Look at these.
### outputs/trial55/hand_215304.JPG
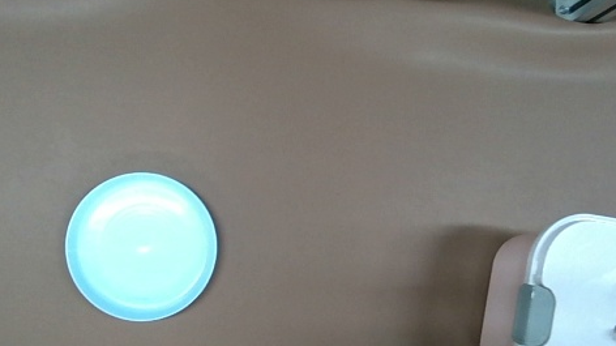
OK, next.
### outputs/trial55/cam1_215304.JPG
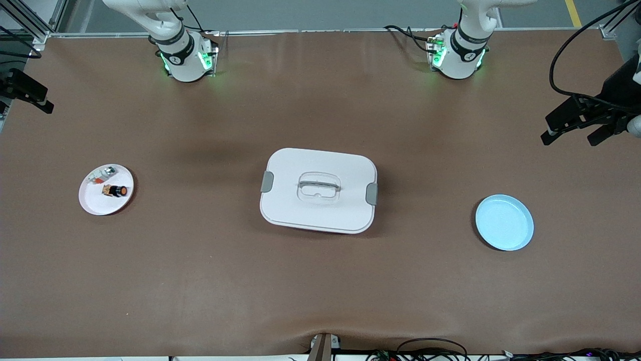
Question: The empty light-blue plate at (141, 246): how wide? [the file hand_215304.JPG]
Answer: Around 18.9 cm.

